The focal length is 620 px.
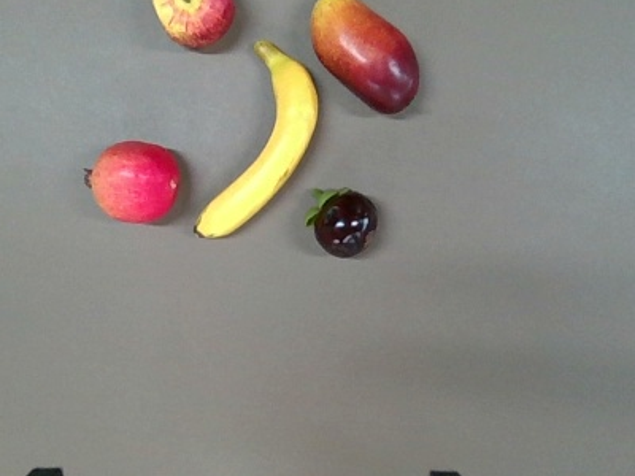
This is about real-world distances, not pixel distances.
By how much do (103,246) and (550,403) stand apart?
1.558 ft

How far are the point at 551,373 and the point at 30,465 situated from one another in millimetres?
554

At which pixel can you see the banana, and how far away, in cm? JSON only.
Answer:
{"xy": [272, 146], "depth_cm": 56.2}

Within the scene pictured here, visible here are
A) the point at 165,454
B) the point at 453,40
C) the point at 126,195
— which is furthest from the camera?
the point at 165,454

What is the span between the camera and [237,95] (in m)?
0.60

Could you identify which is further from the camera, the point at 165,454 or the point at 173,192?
the point at 165,454

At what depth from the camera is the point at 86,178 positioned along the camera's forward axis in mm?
573

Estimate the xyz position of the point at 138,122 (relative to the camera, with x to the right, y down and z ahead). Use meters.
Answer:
(-0.175, -0.112, 0.599)

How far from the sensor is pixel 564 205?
0.60 metres

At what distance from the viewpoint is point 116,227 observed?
609mm

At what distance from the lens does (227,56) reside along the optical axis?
592mm

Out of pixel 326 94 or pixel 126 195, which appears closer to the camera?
pixel 126 195

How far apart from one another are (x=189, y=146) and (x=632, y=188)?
0.42m

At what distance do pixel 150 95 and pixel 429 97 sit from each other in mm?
268

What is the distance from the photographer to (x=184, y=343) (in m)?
0.62

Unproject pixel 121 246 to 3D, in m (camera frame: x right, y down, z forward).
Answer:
(-0.198, 0.009, 0.611)

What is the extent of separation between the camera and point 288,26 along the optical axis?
1.932 ft

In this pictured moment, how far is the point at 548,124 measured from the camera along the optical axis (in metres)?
0.59
